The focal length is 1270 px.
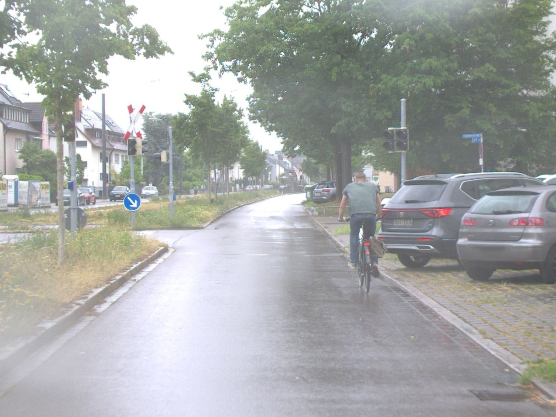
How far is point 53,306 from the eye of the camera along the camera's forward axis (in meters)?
13.6

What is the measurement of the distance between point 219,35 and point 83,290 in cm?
4838

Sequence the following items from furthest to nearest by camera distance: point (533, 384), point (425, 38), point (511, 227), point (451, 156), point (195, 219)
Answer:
point (451, 156), point (425, 38), point (195, 219), point (511, 227), point (533, 384)

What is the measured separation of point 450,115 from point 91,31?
141 ft

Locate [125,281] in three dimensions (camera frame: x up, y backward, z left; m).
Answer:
(-1.04, -18.15, 2.18)

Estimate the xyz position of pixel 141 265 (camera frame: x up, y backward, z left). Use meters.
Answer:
(-0.94, -20.87, 2.25)

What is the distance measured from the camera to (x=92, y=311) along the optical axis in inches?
570

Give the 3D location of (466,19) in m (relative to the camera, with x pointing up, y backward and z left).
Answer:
(9.10, -61.32, -9.12)

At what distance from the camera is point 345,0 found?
58.1 meters

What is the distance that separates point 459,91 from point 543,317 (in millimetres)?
44275

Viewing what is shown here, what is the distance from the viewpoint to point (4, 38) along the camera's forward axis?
14137 mm

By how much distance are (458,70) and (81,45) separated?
38.9 m

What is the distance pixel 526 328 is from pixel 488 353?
162 cm

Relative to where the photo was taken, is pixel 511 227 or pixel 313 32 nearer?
pixel 511 227

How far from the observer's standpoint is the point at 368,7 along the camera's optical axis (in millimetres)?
57295

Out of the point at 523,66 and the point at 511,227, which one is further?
the point at 523,66

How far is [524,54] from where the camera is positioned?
192 ft

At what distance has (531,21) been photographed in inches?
2358

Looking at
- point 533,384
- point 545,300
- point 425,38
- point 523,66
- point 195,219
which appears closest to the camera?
point 533,384

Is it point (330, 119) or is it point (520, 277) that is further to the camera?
point (330, 119)

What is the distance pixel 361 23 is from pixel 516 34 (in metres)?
7.78

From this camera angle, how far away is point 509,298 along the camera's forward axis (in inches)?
641

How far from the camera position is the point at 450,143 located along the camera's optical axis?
209ft
